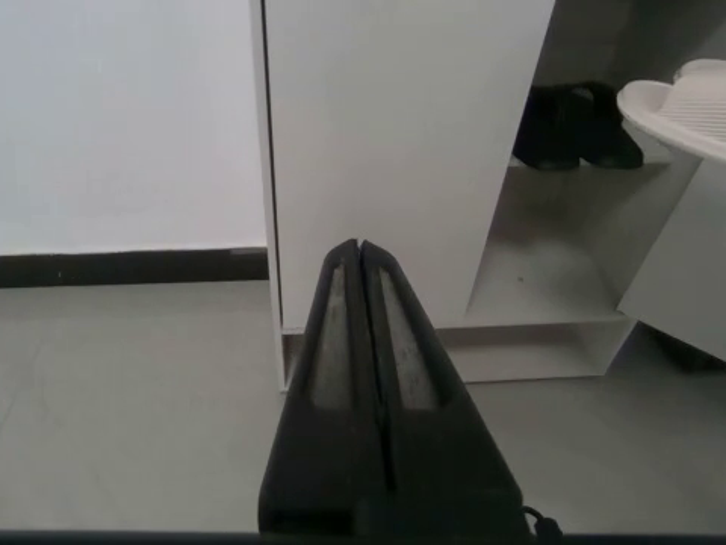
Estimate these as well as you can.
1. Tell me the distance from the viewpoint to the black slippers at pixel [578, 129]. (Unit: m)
It's roughly 0.736 m from the lens.
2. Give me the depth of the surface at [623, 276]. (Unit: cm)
83.5 cm or so.
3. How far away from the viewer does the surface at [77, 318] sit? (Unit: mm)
That's 923 mm.
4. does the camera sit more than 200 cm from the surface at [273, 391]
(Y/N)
N
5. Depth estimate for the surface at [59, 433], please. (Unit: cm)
Somewhere near 74.9 cm.
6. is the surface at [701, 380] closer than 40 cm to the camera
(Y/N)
N
